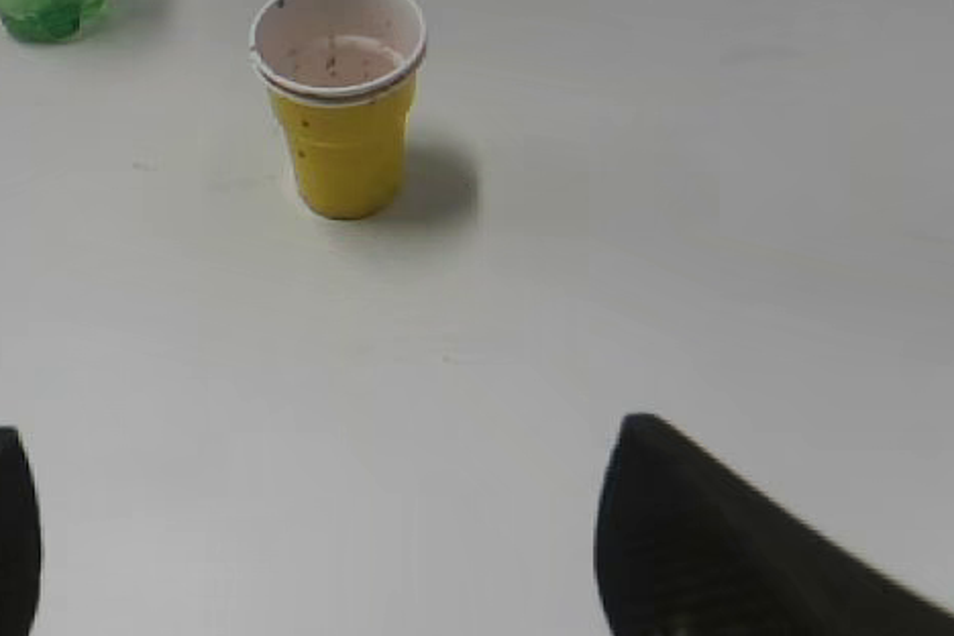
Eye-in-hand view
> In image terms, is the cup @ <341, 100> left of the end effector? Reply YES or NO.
NO
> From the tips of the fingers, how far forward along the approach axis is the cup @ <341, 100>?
27.1 centimeters
